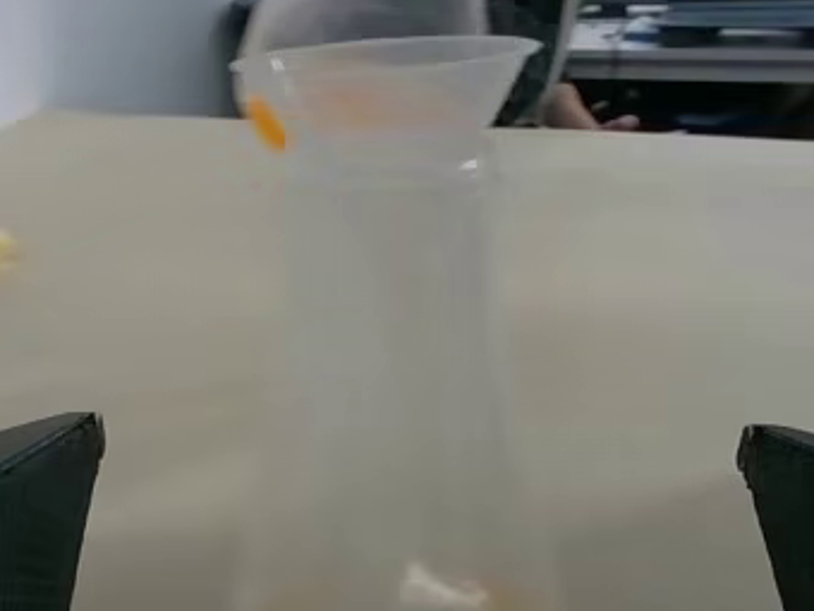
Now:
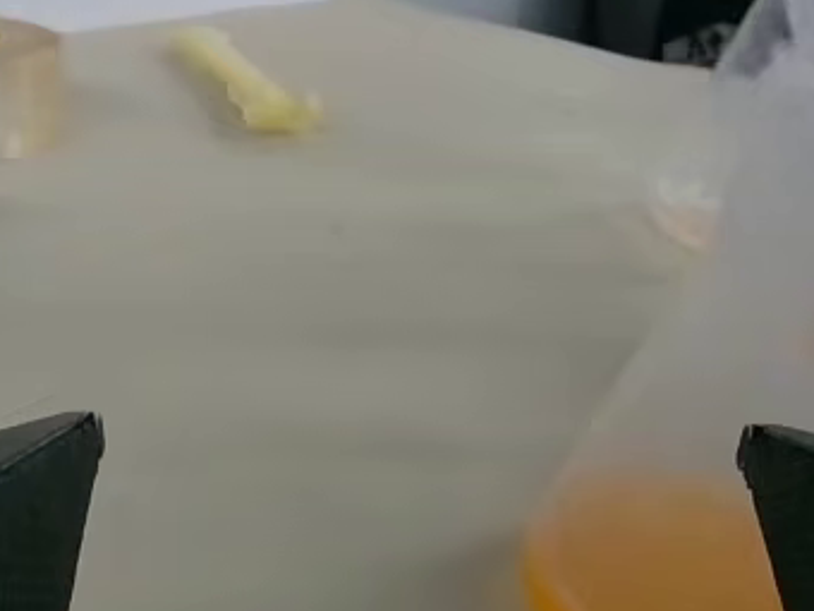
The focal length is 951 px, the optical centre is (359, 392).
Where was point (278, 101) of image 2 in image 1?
out of view
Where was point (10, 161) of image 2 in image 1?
out of view
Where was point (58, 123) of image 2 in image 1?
out of view
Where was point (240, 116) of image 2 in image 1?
out of view
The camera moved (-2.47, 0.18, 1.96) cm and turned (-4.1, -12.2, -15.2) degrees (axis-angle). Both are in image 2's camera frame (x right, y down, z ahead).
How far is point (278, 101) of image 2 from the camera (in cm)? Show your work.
In image 1: out of view, so can't triangulate
Depth: about 54.4 cm
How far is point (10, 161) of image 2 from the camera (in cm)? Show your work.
In image 1: out of view, so can't triangulate
Depth: about 45.0 cm
